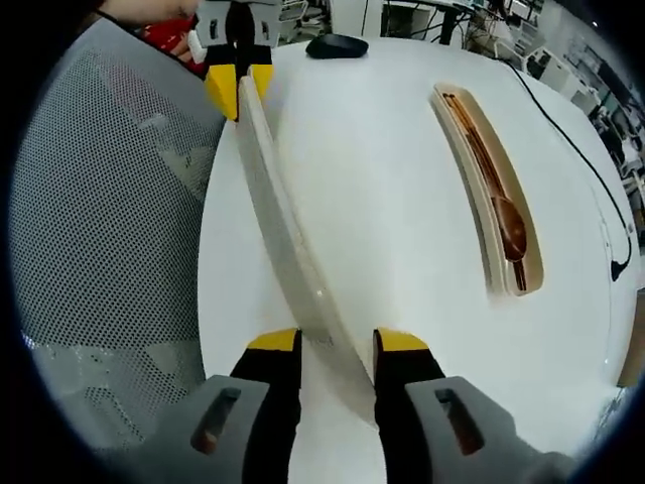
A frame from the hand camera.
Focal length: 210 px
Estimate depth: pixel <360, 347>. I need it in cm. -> 13.0 cm
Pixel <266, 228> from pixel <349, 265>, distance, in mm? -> 64 mm
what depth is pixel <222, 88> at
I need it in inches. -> 4.3 in
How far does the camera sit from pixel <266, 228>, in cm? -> 14.5 cm
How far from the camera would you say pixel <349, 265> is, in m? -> 0.149 m
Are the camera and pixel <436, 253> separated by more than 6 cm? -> yes
